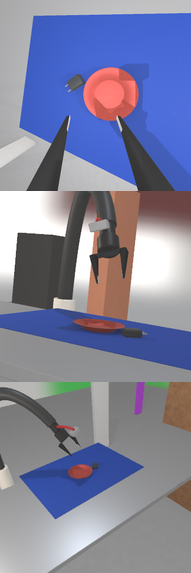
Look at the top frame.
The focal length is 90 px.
<question>Any idea how far the plate seen at (x=110, y=94) is from the plug seen at (x=75, y=82)? Use mm. Answer in JSON.</question>
<answer>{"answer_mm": 110}</answer>
<question>How far into the scene is the plug seen at (x=75, y=82), counting from the camera? Use mm. Answer in JSON.</question>
<answer>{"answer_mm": 266}</answer>
<question>In terms of depth, which comes first from the camera: the spot at (x=5, y=98) or the spot at (x=122, y=71)? Answer in JSON.</question>
<answer>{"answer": "spot at (x=122, y=71)"}</answer>
<question>Find the depth of the spot at (x=94, y=2). Use mm. Answer in JSON.</question>
<answer>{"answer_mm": 262}</answer>
